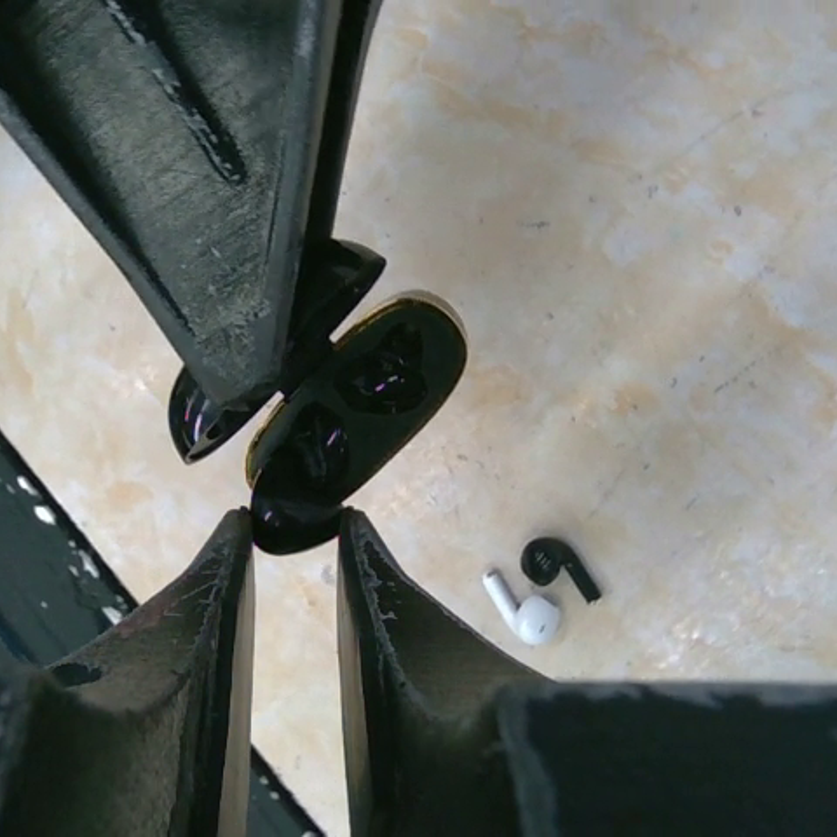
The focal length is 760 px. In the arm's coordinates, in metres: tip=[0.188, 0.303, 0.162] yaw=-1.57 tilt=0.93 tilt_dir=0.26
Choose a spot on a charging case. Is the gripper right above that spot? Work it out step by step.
Charging case: pixel (358, 401)
Going straight down, the gripper lands at: (301, 527)
Offset right in the picture ≈ 0.011 m
Offset up in the picture ≈ 0.025 m
Picture right, in the arm's axes = (cos(yaw), sin(yaw)) = (cos(-1.57), sin(-1.57)) = (0.001, -1.000)
Picture up, in the arm's axes = (-sin(yaw), cos(yaw)) = (1.000, 0.001)
Move = offset right × picture right + offset up × picture up = 0.011 × (0.001, -1.000) + 0.025 × (1.000, 0.001) = (0.025, -0.011) m
Goal = tip + move = (0.188, 0.303) + (0.025, -0.011) = (0.213, 0.292) m
Length of the move = √(0.025² + (-0.011)²) = 0.027 m
Lined up (within 0.02 m)? 0.027 ≥ 0.02, so no
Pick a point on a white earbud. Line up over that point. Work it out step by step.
White earbud: pixel (525, 612)
Going straight down, the gripper lands at: (301, 527)
Offset right in the picture ≈ 0.034 m
Offset up in the picture ≈ -0.045 m
Picture right, in the arm's axes = (cos(yaw), sin(yaw)) = (cos(-1.57), sin(-1.57)) = (0.001, -1.000)
Picture up, in the arm's axes = (-sin(yaw), cos(yaw)) = (1.000, 0.001)
Move = offset right × picture right + offset up × picture up = 0.034 × (0.001, -1.000) + (-0.045) × (1.000, 0.001) = (-0.045, -0.034) m
Goal = tip + move = (0.188, 0.303) + (-0.045, -0.034) = (0.143, 0.269) m
Length of the move = √((-0.045)² + (-0.034)²) = 0.056 m
Lined up already (within 0.02 m)? 0.056 ≥ 0.02, so no
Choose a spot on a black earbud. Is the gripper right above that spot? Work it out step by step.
Black earbud: pixel (543, 558)
Going straight down, the gripper lands at: (301, 527)
Offset right in the picture ≈ 0.040 m
Offset up in the picture ≈ -0.026 m
Picture right, in the arm's axes = (cos(yaw), sin(yaw)) = (cos(-1.57), sin(-1.57)) = (0.001, -1.000)
Picture up, in the arm's axes = (-sin(yaw), cos(yaw)) = (1.000, 0.001)
Move = offset right × picture right + offset up × picture up = 0.040 × (0.001, -1.000) + (-0.026) × (1.000, 0.001) = (-0.026, -0.040) m
Goal = tip + move = (0.188, 0.303) + (-0.026, -0.040) = (0.162, 0.263) m
Length of the move = √((-0.026)² + (-0.040)²) = 0.048 m
Lined up (within 0.02 m)? 0.048 ≥ 0.02, so no
